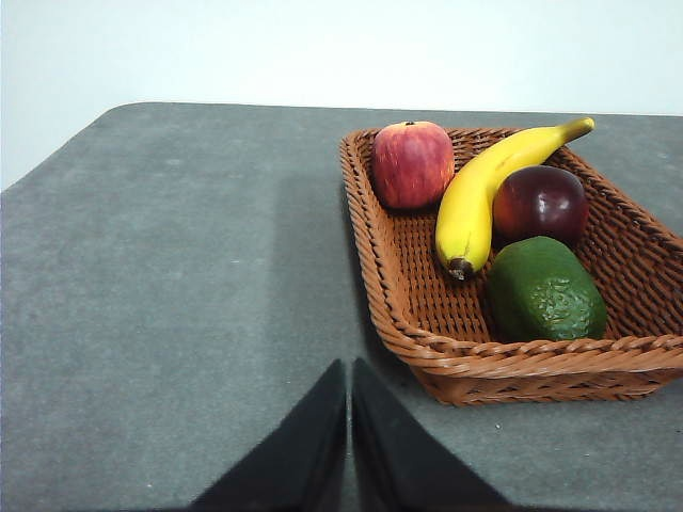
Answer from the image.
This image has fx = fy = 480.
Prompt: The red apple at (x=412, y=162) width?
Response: About 0.066 m

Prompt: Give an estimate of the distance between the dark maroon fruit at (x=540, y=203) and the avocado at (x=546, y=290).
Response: About 0.097 m

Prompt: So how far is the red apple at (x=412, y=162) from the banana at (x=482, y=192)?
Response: About 0.058 m

